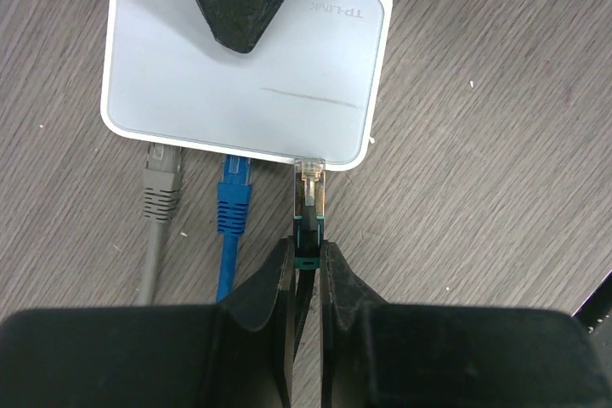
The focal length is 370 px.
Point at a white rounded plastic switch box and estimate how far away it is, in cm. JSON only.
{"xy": [273, 104], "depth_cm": 13.8}
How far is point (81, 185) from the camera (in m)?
0.16
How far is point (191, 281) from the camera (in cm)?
17.0
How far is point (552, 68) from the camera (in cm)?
15.8
